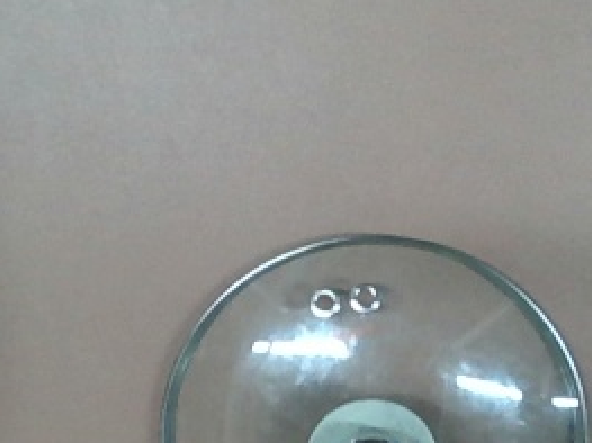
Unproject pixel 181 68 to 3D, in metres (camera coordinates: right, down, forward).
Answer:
(-0.061, -0.080, 0.476)

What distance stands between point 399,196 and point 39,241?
0.658 feet

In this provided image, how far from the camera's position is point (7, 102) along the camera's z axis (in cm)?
48.2

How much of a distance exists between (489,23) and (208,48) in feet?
0.483

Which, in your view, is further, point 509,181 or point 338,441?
point 509,181

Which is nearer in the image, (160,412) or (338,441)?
(338,441)

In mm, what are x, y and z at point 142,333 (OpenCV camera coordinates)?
(-87, 64, 489)

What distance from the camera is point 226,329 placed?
1.597 feet

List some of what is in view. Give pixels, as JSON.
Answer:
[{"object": "glass lid", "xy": [377, 432]}]

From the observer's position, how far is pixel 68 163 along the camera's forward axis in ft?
1.586

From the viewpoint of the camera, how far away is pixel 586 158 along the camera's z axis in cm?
47.1

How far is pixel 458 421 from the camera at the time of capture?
1.589 feet

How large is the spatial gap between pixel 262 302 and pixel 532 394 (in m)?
0.160

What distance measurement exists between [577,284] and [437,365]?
0.288ft

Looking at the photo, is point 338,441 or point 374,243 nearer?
point 338,441

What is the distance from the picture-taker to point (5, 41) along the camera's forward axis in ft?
1.572

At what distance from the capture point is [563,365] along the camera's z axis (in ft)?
1.572

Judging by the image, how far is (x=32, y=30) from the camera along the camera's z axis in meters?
0.478
